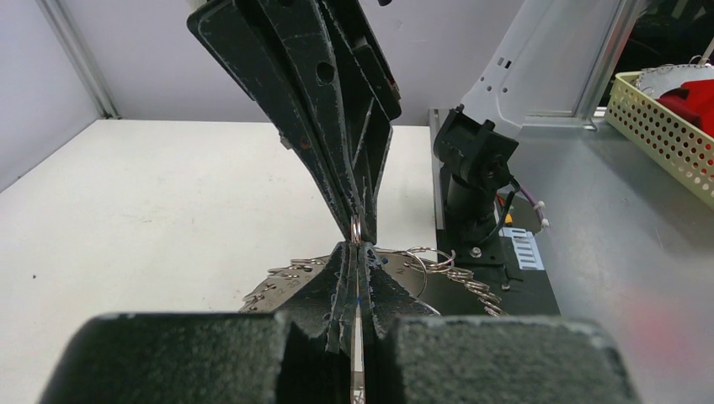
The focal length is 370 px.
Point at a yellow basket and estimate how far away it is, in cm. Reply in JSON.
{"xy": [673, 142], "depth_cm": 54.8}
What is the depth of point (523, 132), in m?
0.678
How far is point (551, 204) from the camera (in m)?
0.528
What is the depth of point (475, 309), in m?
0.406
